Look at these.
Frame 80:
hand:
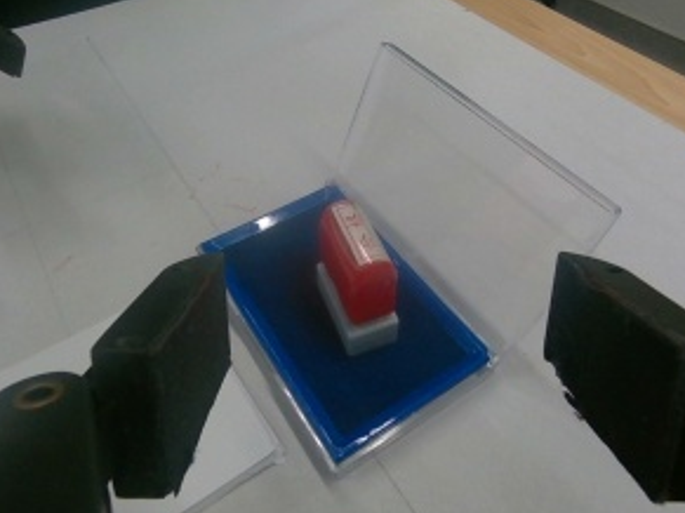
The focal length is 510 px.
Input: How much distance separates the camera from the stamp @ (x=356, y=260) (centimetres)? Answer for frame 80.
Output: 20.0
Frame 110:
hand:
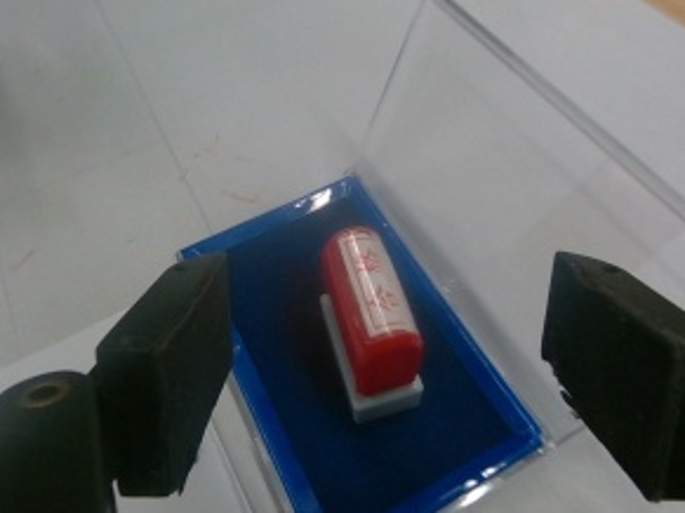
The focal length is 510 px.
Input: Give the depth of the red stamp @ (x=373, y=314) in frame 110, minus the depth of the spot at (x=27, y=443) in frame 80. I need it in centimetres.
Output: 8.7
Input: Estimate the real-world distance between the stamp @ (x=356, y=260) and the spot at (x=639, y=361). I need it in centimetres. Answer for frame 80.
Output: 13.1
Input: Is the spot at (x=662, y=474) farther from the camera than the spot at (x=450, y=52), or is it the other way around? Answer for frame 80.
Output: spot at (x=450, y=52)
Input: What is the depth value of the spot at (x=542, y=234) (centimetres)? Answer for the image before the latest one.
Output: 21.4
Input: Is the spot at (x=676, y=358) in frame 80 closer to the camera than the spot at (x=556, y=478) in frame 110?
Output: yes
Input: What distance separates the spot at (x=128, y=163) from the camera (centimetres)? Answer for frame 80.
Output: 33.1
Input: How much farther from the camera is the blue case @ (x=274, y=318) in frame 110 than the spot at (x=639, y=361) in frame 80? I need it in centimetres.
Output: 11.9
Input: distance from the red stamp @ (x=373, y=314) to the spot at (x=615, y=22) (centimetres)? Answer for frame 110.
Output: 27.7
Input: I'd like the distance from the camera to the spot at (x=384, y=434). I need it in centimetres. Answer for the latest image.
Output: 17.0
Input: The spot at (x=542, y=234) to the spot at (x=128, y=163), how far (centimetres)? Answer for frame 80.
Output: 25.6
